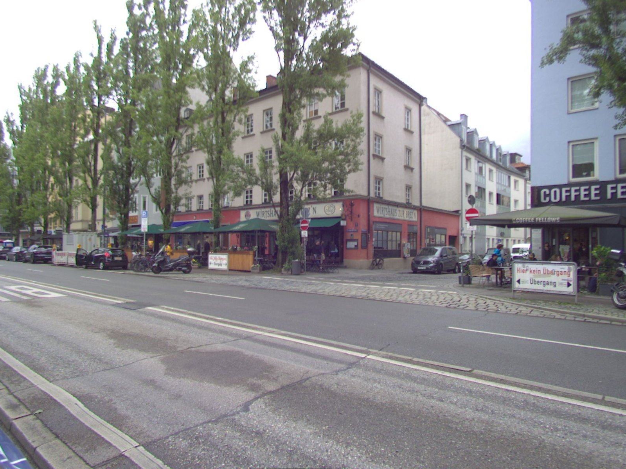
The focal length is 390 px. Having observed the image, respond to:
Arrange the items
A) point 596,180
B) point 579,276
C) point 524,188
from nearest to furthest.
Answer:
1. point 579,276
2. point 596,180
3. point 524,188

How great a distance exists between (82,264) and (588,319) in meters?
26.9

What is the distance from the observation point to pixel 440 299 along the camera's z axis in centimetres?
1143

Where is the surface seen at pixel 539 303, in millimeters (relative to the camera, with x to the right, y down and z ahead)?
(5727, 1703, 10151)

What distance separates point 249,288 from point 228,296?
8.99 ft

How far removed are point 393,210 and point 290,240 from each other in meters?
10.7

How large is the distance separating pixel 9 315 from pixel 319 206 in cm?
2173

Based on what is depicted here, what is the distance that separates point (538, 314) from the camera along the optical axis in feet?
30.1

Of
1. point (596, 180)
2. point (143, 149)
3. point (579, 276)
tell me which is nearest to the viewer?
point (579, 276)

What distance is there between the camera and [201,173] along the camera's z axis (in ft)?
122

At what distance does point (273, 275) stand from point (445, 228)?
22.5 meters

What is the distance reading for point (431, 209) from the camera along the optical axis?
1354 inches

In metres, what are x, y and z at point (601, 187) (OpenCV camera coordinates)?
(12.61, -2.00, 17.66)

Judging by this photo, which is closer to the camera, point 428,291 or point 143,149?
point 428,291

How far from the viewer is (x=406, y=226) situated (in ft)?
101

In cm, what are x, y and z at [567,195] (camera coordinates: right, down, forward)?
(1166, -173, 1842)

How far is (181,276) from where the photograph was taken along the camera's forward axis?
20.0 metres

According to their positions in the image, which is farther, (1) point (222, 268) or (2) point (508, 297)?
(1) point (222, 268)

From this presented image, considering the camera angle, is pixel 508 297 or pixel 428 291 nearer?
pixel 508 297

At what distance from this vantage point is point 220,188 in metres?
25.0

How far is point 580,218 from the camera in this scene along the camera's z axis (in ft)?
41.3

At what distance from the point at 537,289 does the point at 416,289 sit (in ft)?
13.2

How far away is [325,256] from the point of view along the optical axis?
2522cm
